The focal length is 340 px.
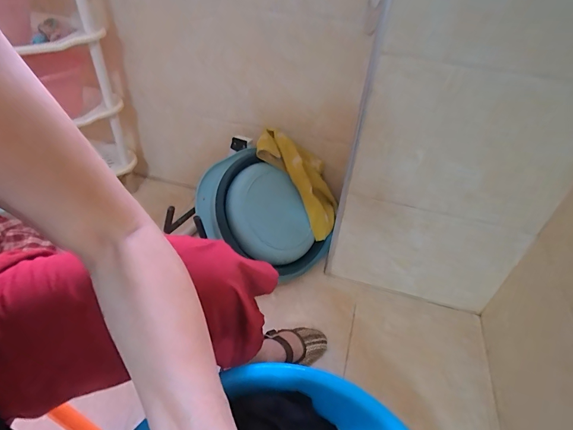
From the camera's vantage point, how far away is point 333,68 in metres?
0.929

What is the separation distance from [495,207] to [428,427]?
1.519 feet

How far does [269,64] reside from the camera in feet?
3.017

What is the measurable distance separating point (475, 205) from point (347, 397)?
0.477 meters

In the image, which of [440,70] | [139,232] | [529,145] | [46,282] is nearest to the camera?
[139,232]

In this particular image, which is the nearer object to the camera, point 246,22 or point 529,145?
point 529,145

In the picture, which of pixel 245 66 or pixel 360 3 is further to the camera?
pixel 245 66

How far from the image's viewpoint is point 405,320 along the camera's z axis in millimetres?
853

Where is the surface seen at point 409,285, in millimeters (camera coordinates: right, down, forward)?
(323, 186, 886)

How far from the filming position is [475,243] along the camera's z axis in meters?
0.778

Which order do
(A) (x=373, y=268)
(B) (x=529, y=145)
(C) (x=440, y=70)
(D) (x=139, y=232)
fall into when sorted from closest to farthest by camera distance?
(D) (x=139, y=232), (C) (x=440, y=70), (B) (x=529, y=145), (A) (x=373, y=268)

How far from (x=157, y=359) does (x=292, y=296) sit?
0.647 meters

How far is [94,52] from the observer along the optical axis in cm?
90.0

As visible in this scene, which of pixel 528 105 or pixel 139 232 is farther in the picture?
pixel 528 105

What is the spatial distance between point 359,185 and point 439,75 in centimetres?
27.7

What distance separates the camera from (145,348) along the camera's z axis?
0.258 meters

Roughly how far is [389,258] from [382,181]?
0.745 ft

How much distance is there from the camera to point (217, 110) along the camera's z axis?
101.9 cm

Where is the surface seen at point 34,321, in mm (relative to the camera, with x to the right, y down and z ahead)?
(-246, 103, 329)

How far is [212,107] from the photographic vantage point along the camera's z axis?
3.348ft

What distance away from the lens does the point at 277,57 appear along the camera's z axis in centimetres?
90.6

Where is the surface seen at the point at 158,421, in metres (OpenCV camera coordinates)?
(-0.094, 0.151, 0.247)

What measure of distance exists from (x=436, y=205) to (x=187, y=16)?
0.801m
